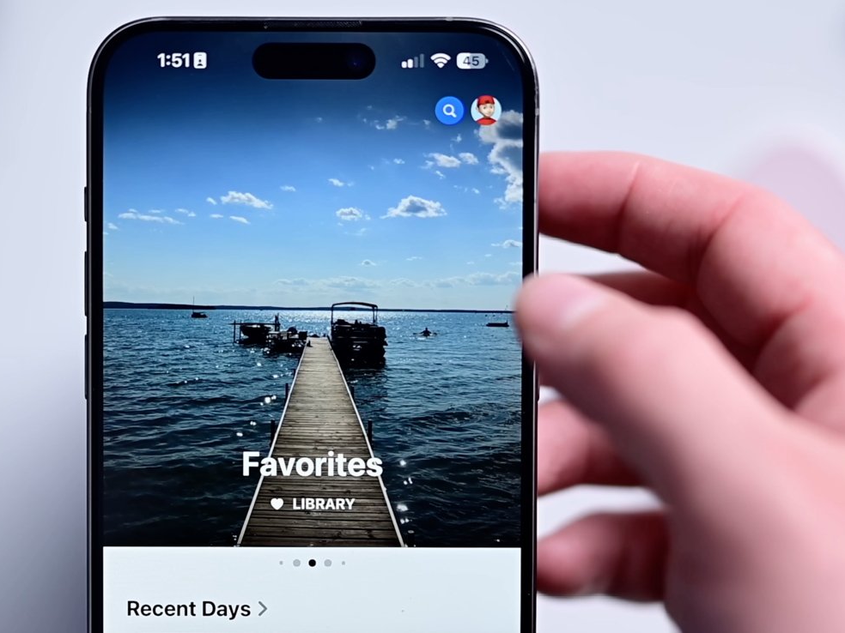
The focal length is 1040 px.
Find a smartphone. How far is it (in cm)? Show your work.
Position in the image: (311, 329)
Edge pixels: (311, 22), (311, 631)
Size in the image = 631 − 22 = 609 px
True size ≈ 10.4 cm
Distance = focal length × true size ÷ size in the image = 1040 × 10.4 ÷ 609 = 17.8 cm
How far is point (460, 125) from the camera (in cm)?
17.6
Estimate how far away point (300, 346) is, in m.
0.192
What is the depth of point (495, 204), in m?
0.176
